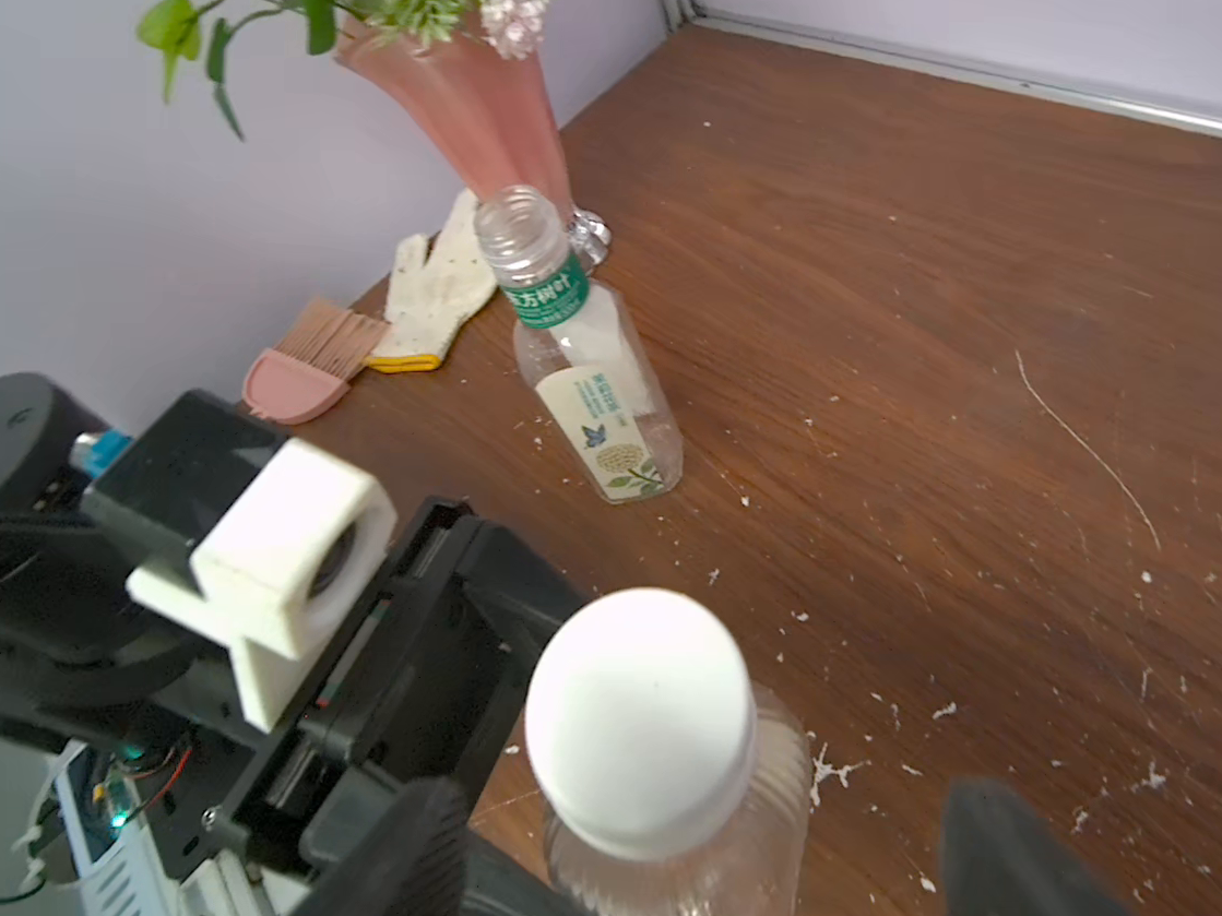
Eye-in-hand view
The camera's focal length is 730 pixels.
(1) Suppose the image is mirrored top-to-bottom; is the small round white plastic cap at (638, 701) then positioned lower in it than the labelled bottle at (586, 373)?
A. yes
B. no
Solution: B.
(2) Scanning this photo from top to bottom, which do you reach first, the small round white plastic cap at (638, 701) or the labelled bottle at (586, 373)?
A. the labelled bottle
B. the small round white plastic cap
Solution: A.
